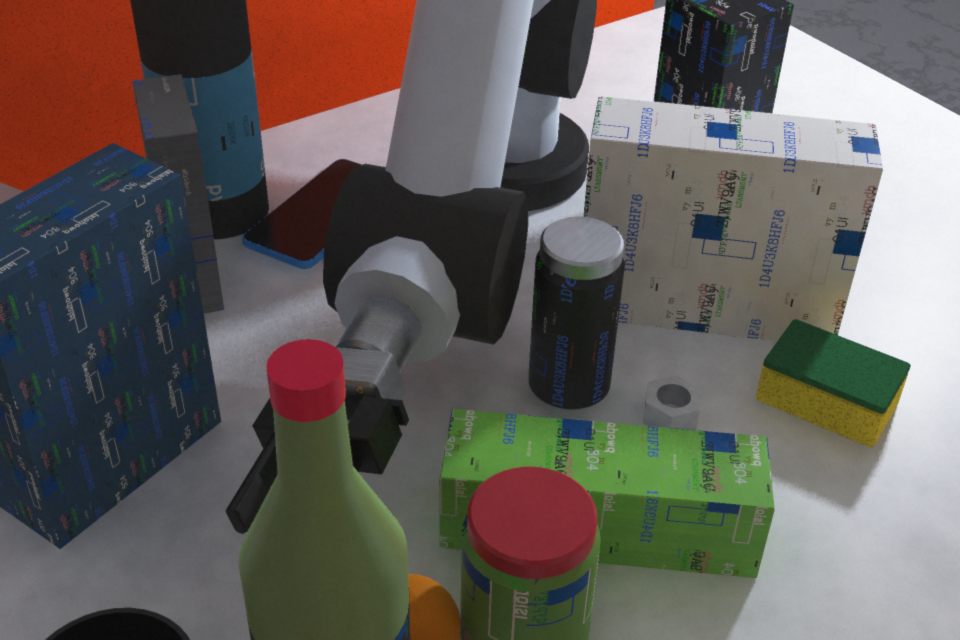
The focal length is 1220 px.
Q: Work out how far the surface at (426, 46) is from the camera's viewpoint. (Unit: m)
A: 0.839 metres
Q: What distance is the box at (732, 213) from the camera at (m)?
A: 0.887 metres
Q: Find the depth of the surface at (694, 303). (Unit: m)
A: 0.945 metres
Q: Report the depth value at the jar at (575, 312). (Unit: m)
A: 0.826 metres
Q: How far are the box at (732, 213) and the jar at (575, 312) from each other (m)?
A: 0.152 metres
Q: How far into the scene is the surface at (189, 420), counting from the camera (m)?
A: 0.843 metres
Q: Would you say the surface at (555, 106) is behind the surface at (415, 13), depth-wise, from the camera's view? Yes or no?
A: Yes
